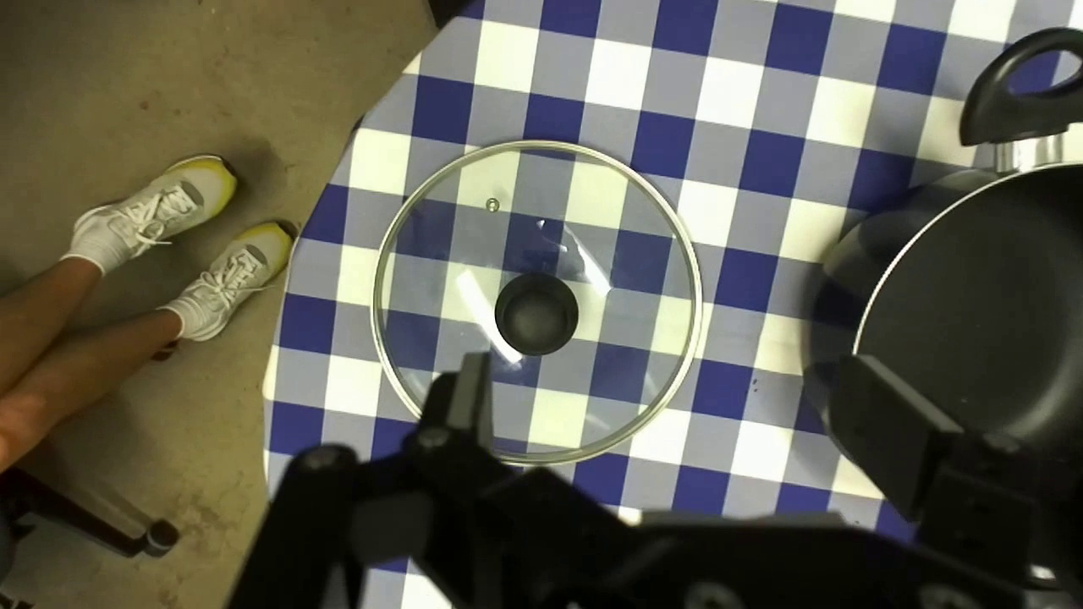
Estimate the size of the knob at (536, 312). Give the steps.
Physical span ≈ 5.9 cm
Edges: (507, 283), (566, 343)
Span in pixels = sqrt((566 - 507)^2 + (343 - 283)^2) = 84 px
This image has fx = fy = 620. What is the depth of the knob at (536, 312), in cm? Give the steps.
Depth = focal length * physical span / span in pixels = 620 * 5.9 / 84 = 43.5 cm
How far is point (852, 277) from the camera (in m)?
0.383
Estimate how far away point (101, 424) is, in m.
1.254
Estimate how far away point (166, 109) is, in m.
1.144
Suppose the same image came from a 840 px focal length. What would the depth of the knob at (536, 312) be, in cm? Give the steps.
Depth = focal length * physical span / span in pixels = 840 * 5.9 / 84 = 59.0 cm
